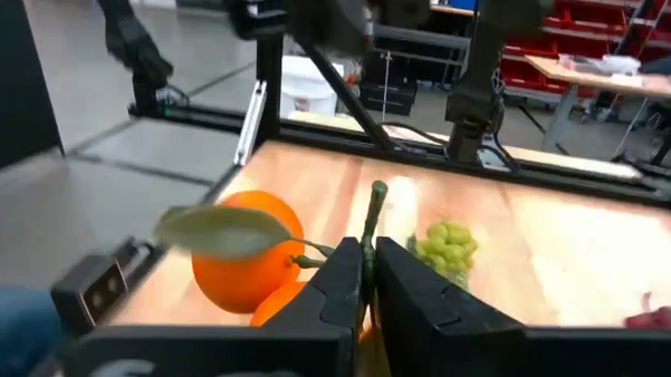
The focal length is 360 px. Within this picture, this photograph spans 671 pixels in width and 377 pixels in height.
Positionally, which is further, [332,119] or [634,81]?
[634,81]

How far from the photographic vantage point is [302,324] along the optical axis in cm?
5.8

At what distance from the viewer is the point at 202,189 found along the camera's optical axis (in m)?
1.978

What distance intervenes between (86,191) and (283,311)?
219.6 centimetres

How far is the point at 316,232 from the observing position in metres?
0.450

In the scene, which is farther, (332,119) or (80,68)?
(80,68)

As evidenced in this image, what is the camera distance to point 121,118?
8.765 feet

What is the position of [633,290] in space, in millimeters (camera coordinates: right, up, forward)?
(350, -120, 424)

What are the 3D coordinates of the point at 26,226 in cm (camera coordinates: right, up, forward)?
(-136.7, -17.0, 155.4)

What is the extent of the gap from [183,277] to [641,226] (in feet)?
2.131

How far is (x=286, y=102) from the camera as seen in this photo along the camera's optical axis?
7.576 feet

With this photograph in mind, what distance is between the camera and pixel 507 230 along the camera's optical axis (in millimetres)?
503

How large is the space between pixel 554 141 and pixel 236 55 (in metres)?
3.526

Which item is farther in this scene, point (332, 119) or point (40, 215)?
point (40, 215)

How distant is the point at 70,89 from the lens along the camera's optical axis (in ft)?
9.927

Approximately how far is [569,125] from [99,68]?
473.6 cm

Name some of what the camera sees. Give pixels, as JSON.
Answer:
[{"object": "oranges", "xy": [243, 283]}]

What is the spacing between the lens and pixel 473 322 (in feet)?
0.191
